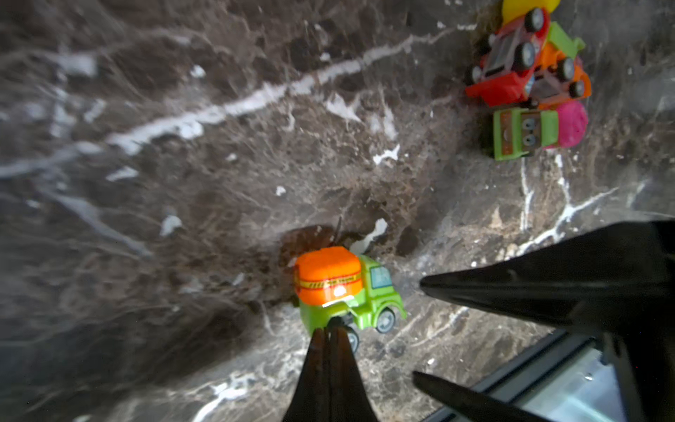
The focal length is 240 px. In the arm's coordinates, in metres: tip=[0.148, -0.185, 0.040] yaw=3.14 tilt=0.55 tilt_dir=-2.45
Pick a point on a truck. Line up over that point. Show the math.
Truck: pixel (345, 292)
Going straight down, the gripper lands at: (306, 301)
Error right in the image ≈ 0.009 m
Error up in the image ≈ 0.015 m
Image right, in the arm's axes = (cos(yaw), sin(yaw)) = (cos(3.14), sin(3.14)) = (-1.000, 0.002)
Image up, in the arm's axes = (-sin(yaw), cos(yaw)) = (-0.002, -1.000)
Move = error right × image right + error up × image up = 0.009 × (-1.000, 0.002) + 0.015 × (-0.002, -1.000) = (-0.009, -0.015) m
Target = tip + move = (0.148, -0.185) + (-0.009, -0.015) = (0.139, -0.200) m
Length of the move = √((-0.009)² + (-0.015)²) = 0.017 m
Lined up already (within 0.02 m)? 0.017 < 0.02, so yes
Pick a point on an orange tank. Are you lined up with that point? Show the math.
Orange tank: pixel (329, 280)
Going straight down, the gripper lands at: (306, 301)
Error right in the image ≈ 0.002 m
Error up in the image ≈ 0.020 m
Image right, in the arm's axes = (cos(yaw), sin(yaw)) = (cos(3.14), sin(3.14)) = (-1.000, 0.002)
Image up, in the arm's axes = (-sin(yaw), cos(yaw)) = (-0.002, -1.000)
Move = error right × image right + error up × image up = 0.002 × (-1.000, 0.002) + 0.020 × (-0.002, -1.000) = (-0.002, -0.020) m
Target = tip + move = (0.148, -0.185) + (-0.002, -0.020) = (0.146, -0.205) m
Length of the move = √((-0.002)² + (-0.020)²) = 0.02010 m
Lined up (within 0.02 m)? 0.02010 ≥ 0.02, so no
